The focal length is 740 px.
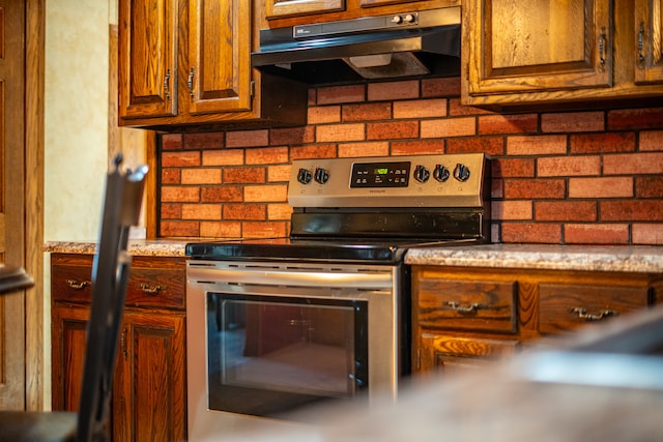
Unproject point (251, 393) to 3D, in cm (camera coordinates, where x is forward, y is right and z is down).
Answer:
(233, -25, 55)

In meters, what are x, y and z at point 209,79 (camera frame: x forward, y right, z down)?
(2.75, -0.45, -0.53)

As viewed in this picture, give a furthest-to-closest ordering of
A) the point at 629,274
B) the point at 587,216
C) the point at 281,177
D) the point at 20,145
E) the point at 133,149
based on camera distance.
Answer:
the point at 133,149
the point at 20,145
the point at 281,177
the point at 587,216
the point at 629,274

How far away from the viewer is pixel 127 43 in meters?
2.92

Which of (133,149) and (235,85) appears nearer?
(235,85)

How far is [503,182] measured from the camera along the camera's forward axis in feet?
8.48

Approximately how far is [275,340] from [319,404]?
0.81ft

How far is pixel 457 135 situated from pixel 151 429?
1490mm

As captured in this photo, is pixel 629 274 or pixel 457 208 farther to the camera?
pixel 457 208

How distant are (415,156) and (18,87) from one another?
6.98 ft

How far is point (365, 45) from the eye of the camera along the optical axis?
2416 mm

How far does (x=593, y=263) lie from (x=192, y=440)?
4.55ft

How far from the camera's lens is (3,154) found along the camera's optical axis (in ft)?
11.7

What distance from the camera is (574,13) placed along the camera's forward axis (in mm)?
2188

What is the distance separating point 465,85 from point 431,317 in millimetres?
753

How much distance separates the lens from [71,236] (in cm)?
385

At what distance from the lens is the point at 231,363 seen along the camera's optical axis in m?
2.37

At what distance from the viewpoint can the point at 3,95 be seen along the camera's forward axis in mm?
3576

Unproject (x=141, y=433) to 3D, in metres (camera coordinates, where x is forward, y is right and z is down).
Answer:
(2.57, -0.66, 0.74)

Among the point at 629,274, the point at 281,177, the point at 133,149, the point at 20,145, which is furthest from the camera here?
the point at 133,149

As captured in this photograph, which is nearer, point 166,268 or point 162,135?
point 166,268

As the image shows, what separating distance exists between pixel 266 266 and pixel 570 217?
1.03 metres

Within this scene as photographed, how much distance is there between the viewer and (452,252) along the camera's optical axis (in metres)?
2.06
